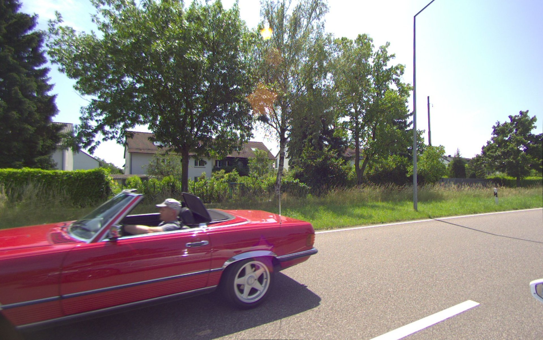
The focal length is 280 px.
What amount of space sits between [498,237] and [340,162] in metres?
17.3

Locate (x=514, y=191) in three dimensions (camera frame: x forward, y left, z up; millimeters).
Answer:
(23813, -20633, -1618)

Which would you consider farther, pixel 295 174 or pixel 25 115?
pixel 295 174

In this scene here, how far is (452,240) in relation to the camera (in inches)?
262

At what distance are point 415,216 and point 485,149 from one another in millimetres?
35939

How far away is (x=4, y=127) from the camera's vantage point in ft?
57.3

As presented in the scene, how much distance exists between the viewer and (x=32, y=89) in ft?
64.6

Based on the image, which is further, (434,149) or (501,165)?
(501,165)

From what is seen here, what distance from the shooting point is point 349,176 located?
24.5m

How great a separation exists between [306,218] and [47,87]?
25.7m

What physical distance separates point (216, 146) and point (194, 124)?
1.59 metres

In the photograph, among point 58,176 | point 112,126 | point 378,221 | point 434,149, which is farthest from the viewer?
point 434,149

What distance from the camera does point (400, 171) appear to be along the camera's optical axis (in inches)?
1079

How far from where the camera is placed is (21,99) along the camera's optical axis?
18.1m

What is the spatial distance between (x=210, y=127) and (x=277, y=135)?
6.79 meters

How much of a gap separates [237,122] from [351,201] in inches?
271

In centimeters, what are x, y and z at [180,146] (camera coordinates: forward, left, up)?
(1523, 509, 137)

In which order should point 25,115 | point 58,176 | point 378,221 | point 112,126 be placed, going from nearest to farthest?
point 378,221, point 112,126, point 58,176, point 25,115

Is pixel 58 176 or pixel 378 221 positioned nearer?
pixel 378 221

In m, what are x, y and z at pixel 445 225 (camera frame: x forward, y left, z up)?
(8.71, -5.38, -1.59)

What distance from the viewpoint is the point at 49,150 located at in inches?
830

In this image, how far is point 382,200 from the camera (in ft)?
48.6

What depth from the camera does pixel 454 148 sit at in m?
41.7
